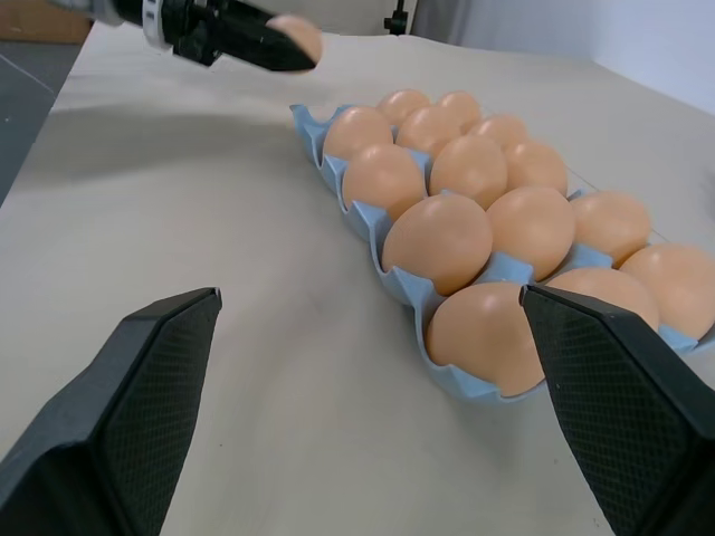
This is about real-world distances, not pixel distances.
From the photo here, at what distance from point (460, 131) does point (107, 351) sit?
293 millimetres

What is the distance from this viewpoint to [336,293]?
21.2 centimetres

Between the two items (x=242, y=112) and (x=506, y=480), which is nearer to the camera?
(x=506, y=480)

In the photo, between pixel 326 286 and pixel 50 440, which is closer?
pixel 50 440

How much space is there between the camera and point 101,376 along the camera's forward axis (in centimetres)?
6.1

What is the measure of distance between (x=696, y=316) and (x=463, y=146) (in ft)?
0.431

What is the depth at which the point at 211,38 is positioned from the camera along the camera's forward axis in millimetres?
297

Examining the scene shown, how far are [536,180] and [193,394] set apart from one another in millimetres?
229

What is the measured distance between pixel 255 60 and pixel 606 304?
0.298 metres

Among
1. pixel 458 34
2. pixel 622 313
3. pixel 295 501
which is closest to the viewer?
pixel 622 313

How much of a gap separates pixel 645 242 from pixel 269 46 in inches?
10.17

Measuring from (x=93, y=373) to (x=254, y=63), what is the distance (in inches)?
11.83

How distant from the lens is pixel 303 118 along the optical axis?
10.83 inches

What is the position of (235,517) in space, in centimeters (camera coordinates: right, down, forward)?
(-3.4, 7.4, 12.9)

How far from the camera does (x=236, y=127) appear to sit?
325 millimetres

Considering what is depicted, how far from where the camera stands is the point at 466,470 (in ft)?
0.495

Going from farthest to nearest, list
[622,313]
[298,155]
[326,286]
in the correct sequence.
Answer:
[298,155] → [326,286] → [622,313]

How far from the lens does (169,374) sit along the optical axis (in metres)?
0.072

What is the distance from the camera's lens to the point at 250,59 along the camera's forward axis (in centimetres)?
31.0

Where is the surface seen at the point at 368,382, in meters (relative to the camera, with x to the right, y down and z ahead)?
(0.007, 0.046, 0.175)

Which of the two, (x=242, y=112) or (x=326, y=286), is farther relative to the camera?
(x=242, y=112)

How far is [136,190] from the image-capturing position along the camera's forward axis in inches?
9.93

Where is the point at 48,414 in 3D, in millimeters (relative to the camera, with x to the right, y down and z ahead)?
(-39, 19, 57)
